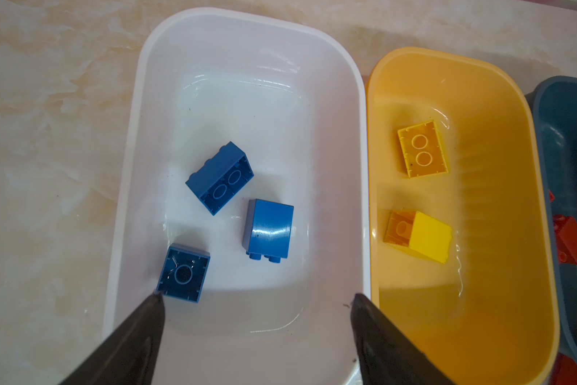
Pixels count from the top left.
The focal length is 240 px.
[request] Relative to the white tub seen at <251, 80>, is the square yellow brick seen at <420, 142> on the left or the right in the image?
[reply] right
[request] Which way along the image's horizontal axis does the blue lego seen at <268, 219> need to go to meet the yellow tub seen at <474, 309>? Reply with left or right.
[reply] right
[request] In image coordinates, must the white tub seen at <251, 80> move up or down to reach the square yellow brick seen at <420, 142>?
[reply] down
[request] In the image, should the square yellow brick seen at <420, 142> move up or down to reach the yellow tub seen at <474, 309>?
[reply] down
